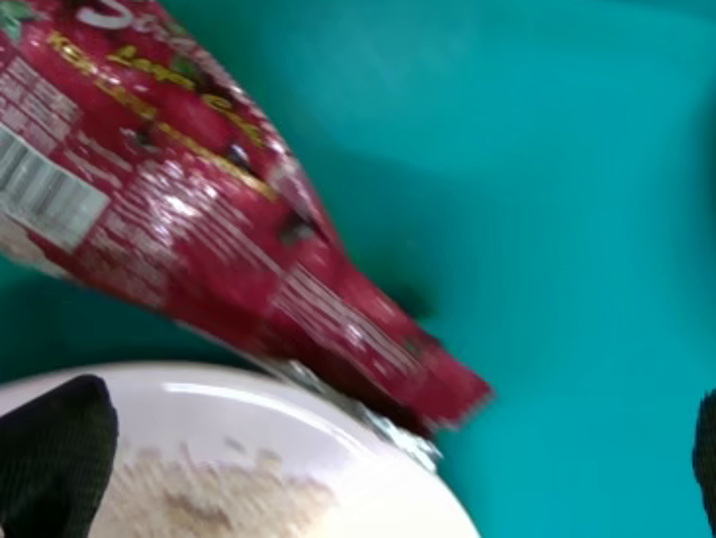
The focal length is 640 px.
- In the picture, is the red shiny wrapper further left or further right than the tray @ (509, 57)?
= left
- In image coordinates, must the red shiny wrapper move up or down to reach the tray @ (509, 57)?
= up
